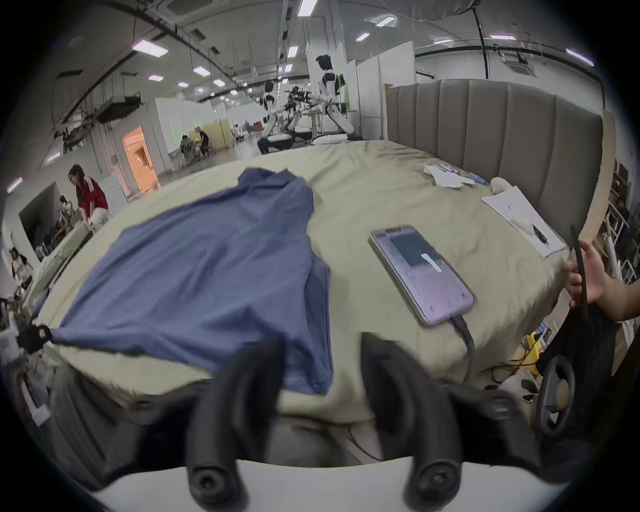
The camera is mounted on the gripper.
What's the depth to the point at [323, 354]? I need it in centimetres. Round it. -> Roughly 14 centimetres
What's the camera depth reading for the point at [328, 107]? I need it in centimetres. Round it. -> Roughly 202 centimetres
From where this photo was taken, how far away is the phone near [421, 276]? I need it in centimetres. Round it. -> Roughly 19 centimetres
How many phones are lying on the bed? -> There is one phone on the bed.
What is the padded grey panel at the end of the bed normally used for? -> It is a headboard, normally used for leaning against and finishing off the head of a bed.
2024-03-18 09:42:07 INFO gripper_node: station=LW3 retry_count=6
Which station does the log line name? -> The log line names station LW3.
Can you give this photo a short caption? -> Robot gripper over a bed with blue fabric
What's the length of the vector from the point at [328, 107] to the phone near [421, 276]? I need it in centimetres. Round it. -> Roughly 272 centimetres
